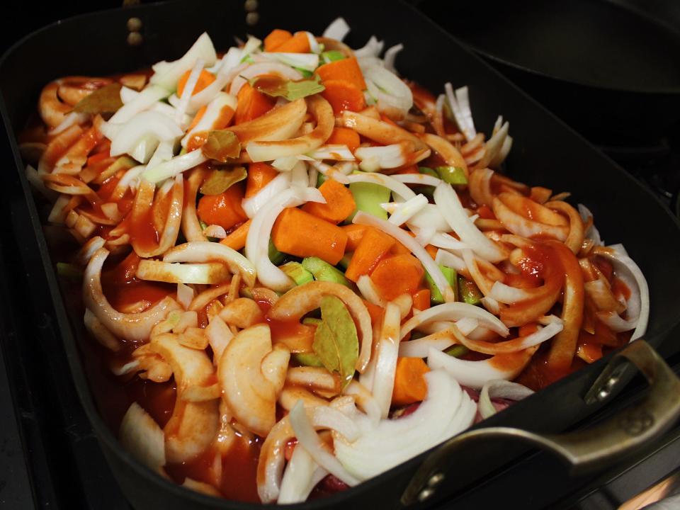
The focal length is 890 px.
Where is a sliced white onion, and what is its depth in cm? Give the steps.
Location: (265, 234)
Edges: (258, 278), (290, 188)
Apparent span = √((290 − 258)² + (278 − 188)²) = 96 px
Real span ≈ 6.0 cm
Depth = focal length × real span / apparent span = 890 × 6.0 / 96 = 55.6 cm
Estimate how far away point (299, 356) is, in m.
0.52
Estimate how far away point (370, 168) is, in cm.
60.5
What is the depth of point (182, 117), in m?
0.62
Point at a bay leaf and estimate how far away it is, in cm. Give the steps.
Location: (336, 338)
Edges: (330, 295), (343, 386)
Apparent span = √((343 − 330)² + (386 − 295)²) = 92 px
Real span ≈ 5.3 cm
Depth = focal length × real span / apparent span = 890 × 5.3 / 92 = 51.3 cm
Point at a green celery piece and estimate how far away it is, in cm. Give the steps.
Location: (324, 270)
Edges: (302, 260), (348, 283)
Apparent span = √((348 − 302)² + (283 − 260)²) = 51 px
Real span ≈ 3.2 cm
Depth = focal length × real span / apparent span = 890 × 3.2 / 51 = 55.8 cm
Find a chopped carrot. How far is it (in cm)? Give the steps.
Location: (308, 236)
Edges: (274, 224), (344, 248)
Apparent span = √((344 − 274)² + (248 − 224)²) = 74 px
Real span ≈ 4.6 cm
Depth = focal length × real span / apparent span = 890 × 4.6 / 74 = 55.3 cm
